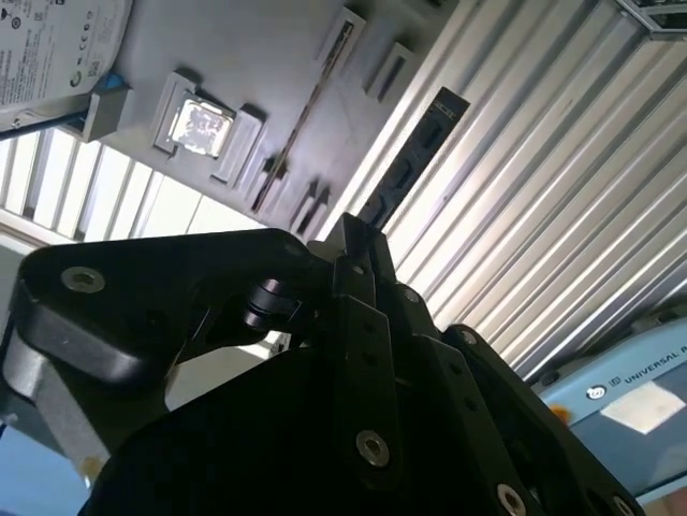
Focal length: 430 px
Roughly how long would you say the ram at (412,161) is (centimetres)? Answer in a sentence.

The maximum extent of the ram at (412,161) is roughly 5.1 centimeters.

